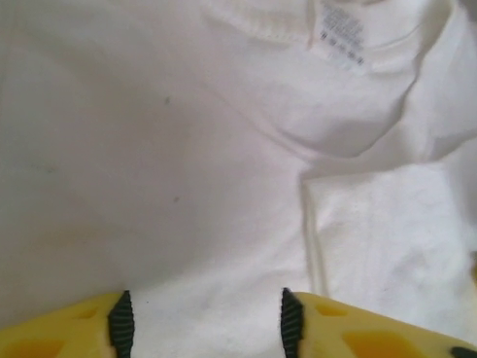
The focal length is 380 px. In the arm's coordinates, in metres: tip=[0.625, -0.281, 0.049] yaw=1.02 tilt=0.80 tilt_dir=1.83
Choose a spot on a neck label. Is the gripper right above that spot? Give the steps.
Neck label: at (340, 28)
Where the gripper would land: (168, 297)
Offset right in the image ≈ 0.078 m
Offset up in the image ≈ 0.098 m
Image right, in the arm's axes = (cos(yaw), sin(yaw)) = (cos(1.02), sin(1.02)) = (0.523, 0.852)
Image up, in the arm's axes = (-sin(yaw), cos(yaw)) = (-0.852, 0.523)
Move = offset right × image right + offset up × image up = 0.078 × (0.523, 0.852) + 0.098 × (-0.852, 0.523) = (-0.043, 0.118) m
New position = tip + move = (0.625, -0.281) + (-0.043, 0.118) = (0.582, -0.163) m
Length of the move = √((-0.043)² + 0.118²) = 0.126 m
Lined up (within 0.02 m)? 0.126 ≥ 0.02, so no
